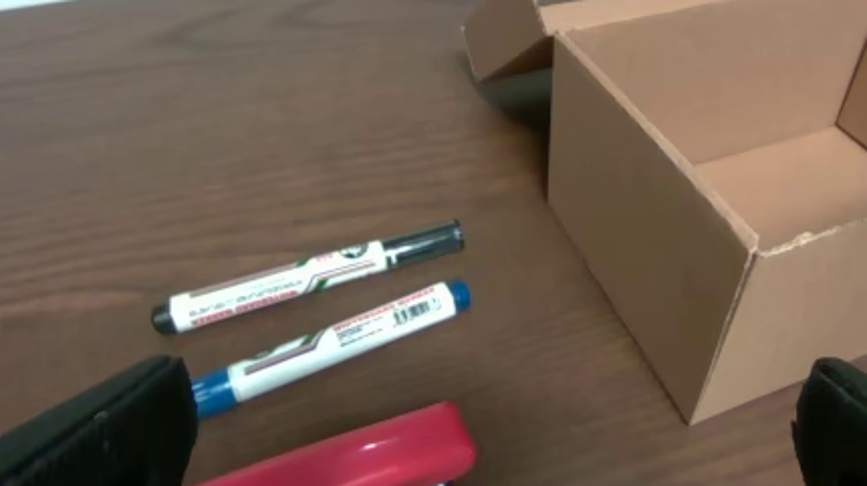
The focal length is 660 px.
Question: quick check: the blue-capped marker left or right of the tool tip
Answer: left

Question: How far in the gripper's pointing direction does the blue-capped marker lie beyond the fingertips in inches? Number only.
Answer: 5.2

